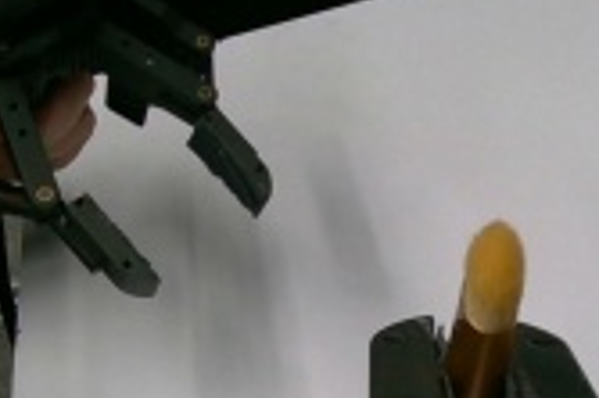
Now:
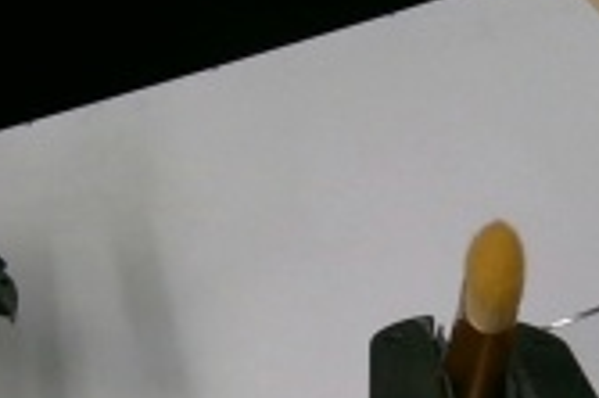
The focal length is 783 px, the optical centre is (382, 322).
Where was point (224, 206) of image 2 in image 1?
[421, 119]
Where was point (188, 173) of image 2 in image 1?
[381, 90]
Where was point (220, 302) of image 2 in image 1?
[426, 208]
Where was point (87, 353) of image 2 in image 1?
[291, 254]
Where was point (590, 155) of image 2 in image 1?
out of view
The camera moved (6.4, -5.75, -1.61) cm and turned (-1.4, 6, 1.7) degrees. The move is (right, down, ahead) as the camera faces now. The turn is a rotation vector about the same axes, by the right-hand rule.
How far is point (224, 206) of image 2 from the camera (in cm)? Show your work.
Match in image 1: (421, 119)
Lens distortion: small
With the camera's turn undone = (421, 119) rotated by (1.4, -6, -1.7) degrees = (333, 98)
Parallax in x = 333 - 224 = 109 px
Pixels from centre = 333 - 382 = -49 px
Depth = (focal length * move right - pixels from centre * move ahead) / parallax = (783 * 6.4 - (-49) * (-1.61)) / 109 = (5011.2 - 78.89) / 109 = 4932.31 / 109 = 45.3 cm
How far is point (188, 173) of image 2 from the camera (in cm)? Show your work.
Match in image 1: (381, 90)
Lens distortion: small
With the camera's turn undone = (381, 90) rotated by (1.4, -6, -1.7) degrees = (291, 69)
Parallax in y = 69 - 173 = -104 px
Pixels from centre = 69 - 322 = -253 px
Depth = (focal length * move down - pixels from centre * move ahead) / parallax = (783 * (-5.75) - (-253) * (-1.61)) / (-104) = (-4502.25 - 407.33) / (-104) = -4909.58 / (-104) = 47.2 cm
